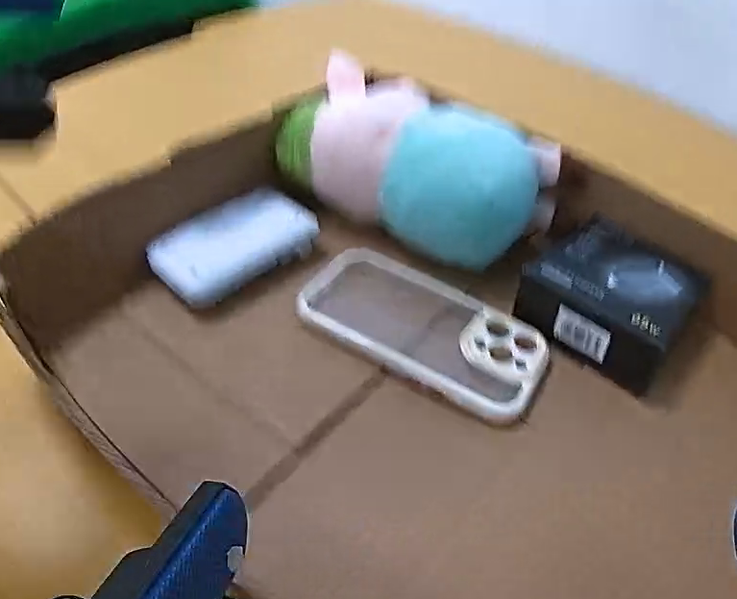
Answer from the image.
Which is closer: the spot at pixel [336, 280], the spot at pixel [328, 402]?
spot at pixel [328, 402]
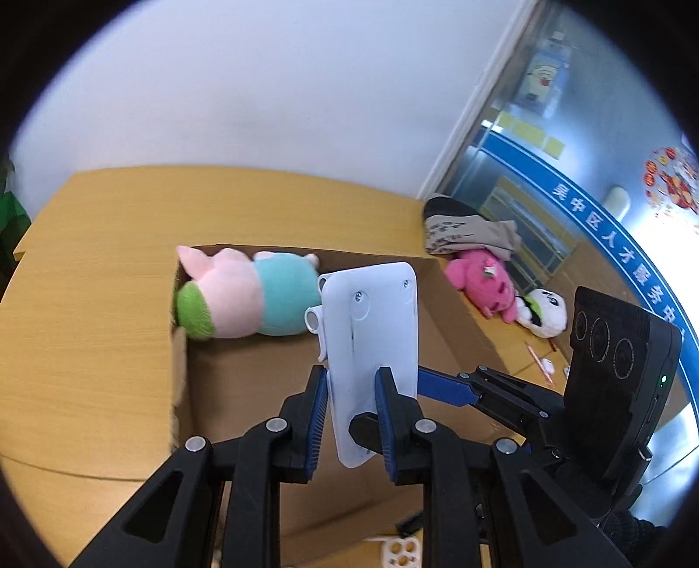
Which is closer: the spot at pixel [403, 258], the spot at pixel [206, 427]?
spot at pixel [206, 427]
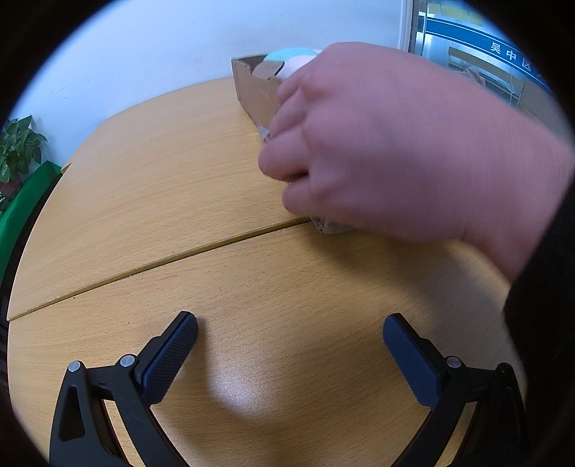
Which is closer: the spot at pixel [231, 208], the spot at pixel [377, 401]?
spot at pixel [377, 401]
